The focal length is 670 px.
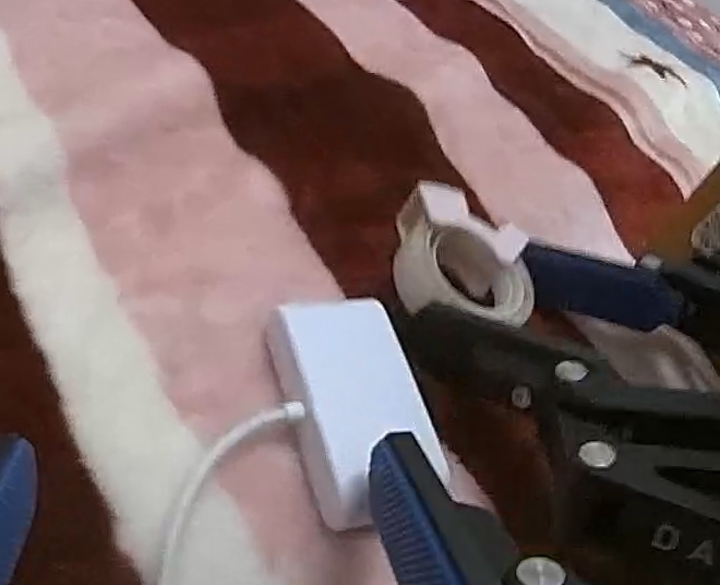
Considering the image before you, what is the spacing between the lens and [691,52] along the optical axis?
50.5 cm

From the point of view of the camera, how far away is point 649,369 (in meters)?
0.21

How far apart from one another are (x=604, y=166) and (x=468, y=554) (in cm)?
22.5

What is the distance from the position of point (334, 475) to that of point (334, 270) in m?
0.06

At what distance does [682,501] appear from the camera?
0.345 ft

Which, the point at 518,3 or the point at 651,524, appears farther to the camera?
the point at 518,3

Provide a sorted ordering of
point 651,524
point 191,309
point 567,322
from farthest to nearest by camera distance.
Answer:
1. point 567,322
2. point 191,309
3. point 651,524

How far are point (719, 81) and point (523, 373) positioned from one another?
45.9 cm

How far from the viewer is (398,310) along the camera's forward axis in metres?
0.18

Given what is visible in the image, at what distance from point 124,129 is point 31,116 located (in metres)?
0.03

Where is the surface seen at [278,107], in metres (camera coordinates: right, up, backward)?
(-0.025, 0.061, -0.213)

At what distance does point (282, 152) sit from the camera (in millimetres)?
200

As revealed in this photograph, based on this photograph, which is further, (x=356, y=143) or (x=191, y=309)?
(x=356, y=143)

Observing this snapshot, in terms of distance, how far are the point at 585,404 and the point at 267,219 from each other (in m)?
0.10

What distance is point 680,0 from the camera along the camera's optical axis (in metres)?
0.67

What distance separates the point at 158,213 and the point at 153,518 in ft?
0.27

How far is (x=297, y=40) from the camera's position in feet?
0.81

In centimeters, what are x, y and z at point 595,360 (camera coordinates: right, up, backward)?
(5.4, -1.5, -14.5)

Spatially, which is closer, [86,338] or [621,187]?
[86,338]

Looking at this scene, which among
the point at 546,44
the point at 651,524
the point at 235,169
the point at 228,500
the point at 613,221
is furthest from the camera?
the point at 546,44

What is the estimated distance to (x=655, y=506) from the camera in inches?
4.22

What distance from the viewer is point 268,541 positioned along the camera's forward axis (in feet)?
0.42

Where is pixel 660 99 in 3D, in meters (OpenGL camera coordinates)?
(0.192, 0.113, -0.374)
